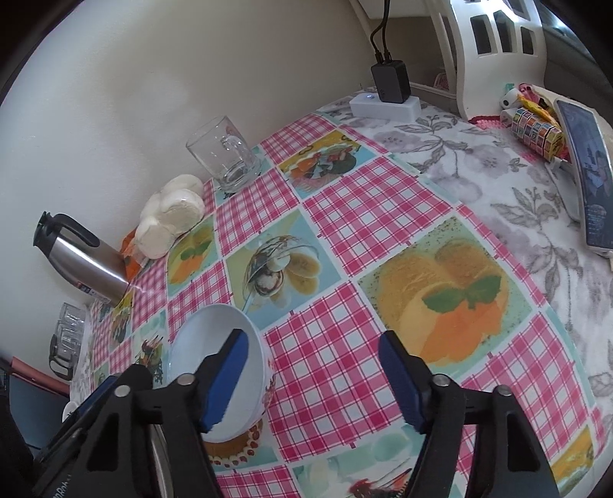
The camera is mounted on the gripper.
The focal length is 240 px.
quick q: the point at (400, 272) under 24 centimeters from the cam? Yes or no?
yes
quick q: the point at (438, 259) under 40 centimeters from the cam? Yes or no?
yes
quick q: the point at (263, 265) under 10 centimeters from the cam? Yes or no?
no
quick q: the point at (212, 95) under 20 centimeters from the cam? Yes or no?
no
quick q: the point at (245, 234) under 12 centimeters from the cam? Yes or no?
no
